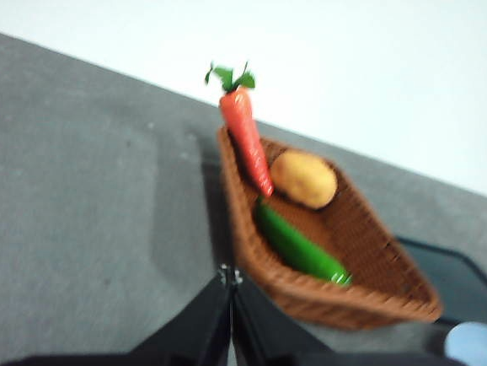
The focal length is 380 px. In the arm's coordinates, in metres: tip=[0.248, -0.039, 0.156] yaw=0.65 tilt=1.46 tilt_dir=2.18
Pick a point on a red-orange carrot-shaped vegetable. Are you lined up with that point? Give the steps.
Red-orange carrot-shaped vegetable: at (235, 104)
Spot straight below the gripper: below the picture
Error right in the picture ≈ 0.014 m
Error up in the picture ≈ 0.372 m
Picture right, in the arm's axes = (cos(yaw), sin(yaw)) = (cos(0.65), sin(0.65)) = (0.796, 0.605)
Picture up, in the arm's axes = (-sin(yaw), cos(yaw)) = (-0.605, 0.796)
Move = error right × picture right + error up × picture up = 0.014 × (0.796, 0.605) + 0.372 × (-0.605, 0.796) = (-0.214, 0.305) m
Target = tip + move = (0.248, -0.039) + (-0.214, 0.305) = (0.034, 0.266) m
Length of the move = √((-0.214)² + 0.305²) = 0.373 m
Lined up (within 0.02 m)? 0.373 ≥ 0.02, so no
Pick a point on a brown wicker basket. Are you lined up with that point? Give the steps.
Brown wicker basket: at (321, 303)
Spot straight below the gripper: below the picture
Error right in the picture ≈ 0.118 m
Error up in the picture ≈ 0.135 m
Picture right, in the arm's axes = (cos(yaw), sin(yaw)) = (cos(0.65), sin(0.65)) = (0.796, 0.605)
Picture up, in the arm's axes = (-sin(yaw), cos(yaw)) = (-0.605, 0.796)
Move = error right × picture right + error up × picture up = 0.118 × (0.796, 0.605) + 0.135 × (-0.605, 0.796) = (0.012, 0.179) m
Target = tip + move = (0.248, -0.039) + (0.012, 0.179) = (0.260, 0.140) m
Length of the move = √(0.012² + 0.179²) = 0.179 m
Lined up (within 0.02 m)? 0.179 ≥ 0.02, so no
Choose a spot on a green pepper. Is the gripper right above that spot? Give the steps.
Green pepper: at (298, 252)
Spot straight below the gripper: below the picture
Error right in the picture ≈ 0.112 m
Error up in the picture ≈ 0.208 m
Picture right, in the arm's axes = (cos(yaw), sin(yaw)) = (cos(0.65), sin(0.65)) = (0.796, 0.605)
Picture up, in the arm's axes = (-sin(yaw), cos(yaw)) = (-0.605, 0.796)
Move = error right × picture right + error up × picture up = 0.112 × (0.796, 0.605) + 0.208 × (-0.605, 0.796) = (-0.037, 0.233) m
Target = tip + move = (0.248, -0.039) + (-0.037, 0.233) = (0.211, 0.194) m
Length of the move = √((-0.037)² + 0.233²) = 0.236 m
Lined up (within 0.02 m)? 0.236 ≥ 0.02, so no
